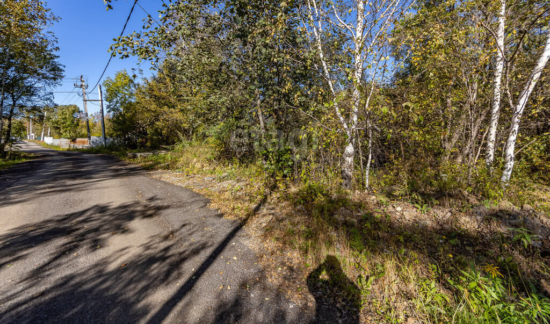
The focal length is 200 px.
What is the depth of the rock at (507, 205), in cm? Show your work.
Edges: (497, 205), (516, 206)
True size ≈ 36.2 cm
Size in pixels = sqrt((516 - 497)^2 + (206 - 205)^2) = 19 px
Depth = focal length * true size / size in pixels = 200 * 36.2 / 19 = 381.1 cm
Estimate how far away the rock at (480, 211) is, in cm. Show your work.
Edges: (472, 211), (489, 211)
True size ≈ 33.9 cm
Size in pixels = 489 - 472 = 17 px
Depth = focal length * true size / size in pixels = 200 * 33.9 / 17 = 398.8 cm
